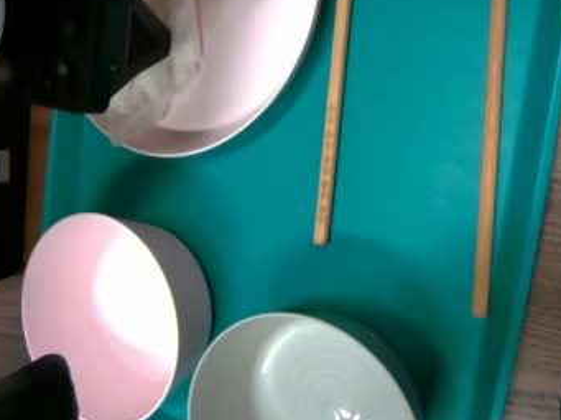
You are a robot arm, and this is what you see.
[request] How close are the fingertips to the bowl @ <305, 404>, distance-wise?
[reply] around 21 cm
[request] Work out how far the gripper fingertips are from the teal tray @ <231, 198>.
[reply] around 22 cm
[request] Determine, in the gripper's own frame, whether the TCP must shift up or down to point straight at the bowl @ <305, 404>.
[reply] down
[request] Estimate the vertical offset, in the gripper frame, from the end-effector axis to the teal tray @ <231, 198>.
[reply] 6 cm down
